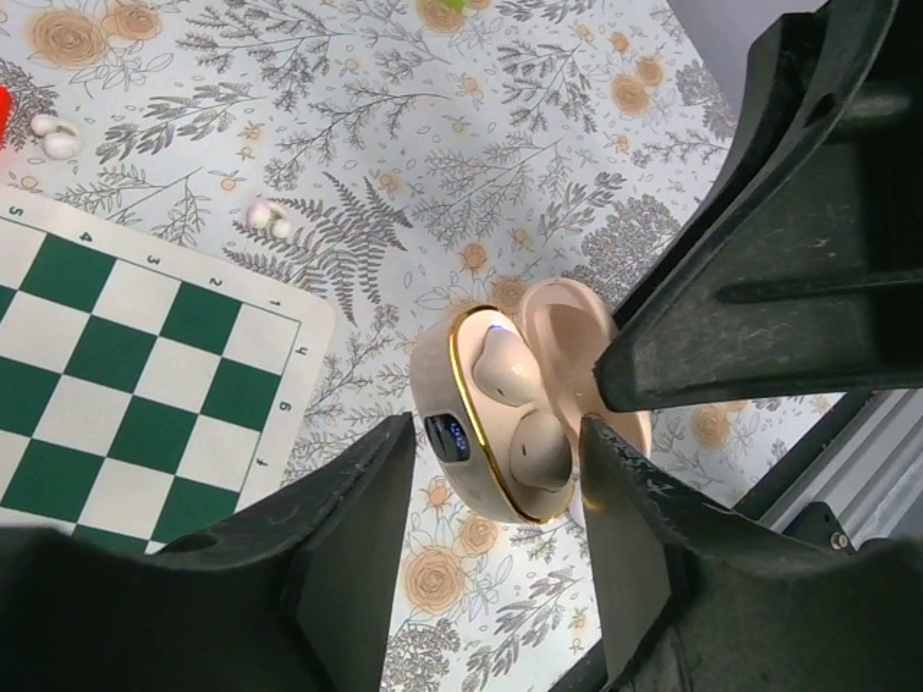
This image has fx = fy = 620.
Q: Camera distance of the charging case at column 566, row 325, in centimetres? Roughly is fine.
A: I'd say 15 centimetres.
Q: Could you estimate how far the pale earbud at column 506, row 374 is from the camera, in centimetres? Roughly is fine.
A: Depth: 14 centimetres.
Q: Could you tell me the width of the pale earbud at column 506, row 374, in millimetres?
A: I'd estimate 15 millimetres.
